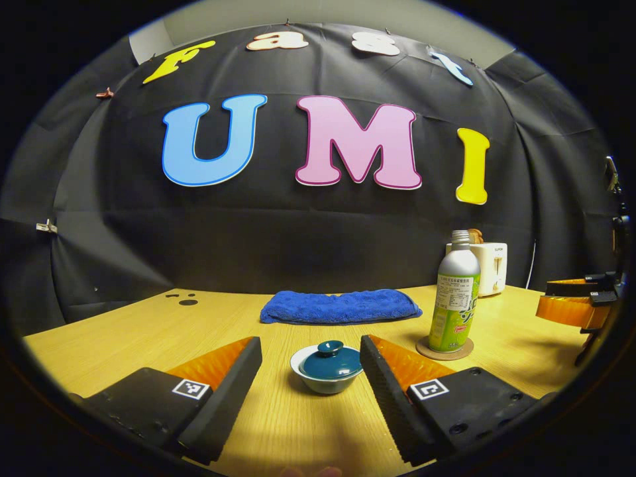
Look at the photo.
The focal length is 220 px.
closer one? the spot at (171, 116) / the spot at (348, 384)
The spot at (348, 384).
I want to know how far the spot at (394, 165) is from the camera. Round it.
23 in.
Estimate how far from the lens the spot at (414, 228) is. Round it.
24 in.
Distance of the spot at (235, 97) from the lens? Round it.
20 in.
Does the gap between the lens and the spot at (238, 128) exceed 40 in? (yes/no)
No.
